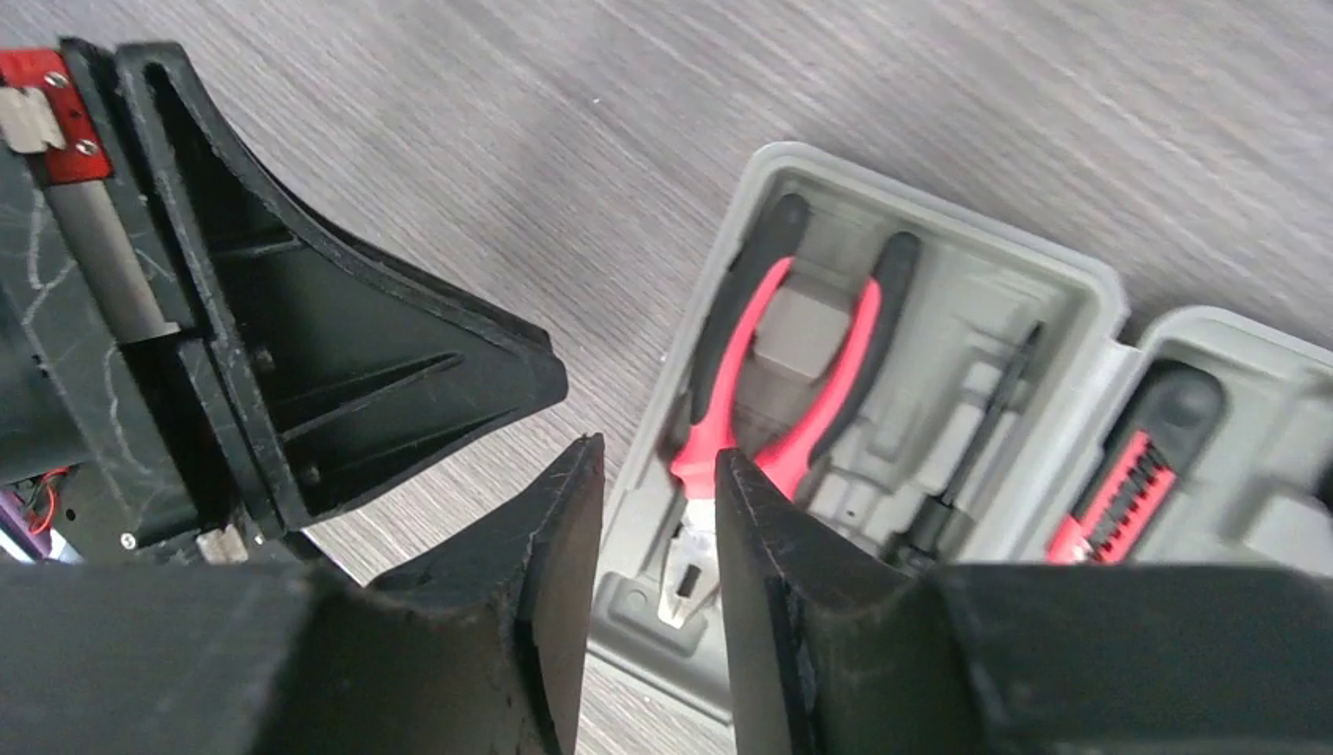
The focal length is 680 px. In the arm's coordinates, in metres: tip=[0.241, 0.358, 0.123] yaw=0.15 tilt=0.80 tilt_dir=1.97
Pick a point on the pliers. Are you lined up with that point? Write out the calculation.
Pliers: at (761, 266)
Spot straight below the gripper: (720, 404)
Gap right in the image ≈ 0.013 m
Gap up in the image ≈ 0.046 m
Image right, in the arm's axes = (cos(yaw), sin(yaw)) = (cos(0.15), sin(0.15)) = (0.989, 0.149)
Image up, in the arm's axes = (-sin(yaw), cos(yaw)) = (-0.149, 0.989)
Move = gap right · image right + gap up · image up = 0.013 · (0.989, 0.149) + 0.046 · (-0.149, 0.989) = (0.006, 0.047) m
Goal = tip + move = (0.241, 0.358) + (0.006, 0.047) = (0.247, 0.405) m
Distance to move = √(0.006² + 0.047²) = 0.047 m
Lined up (within 0.02 m)? 0.047 ≥ 0.02, so no
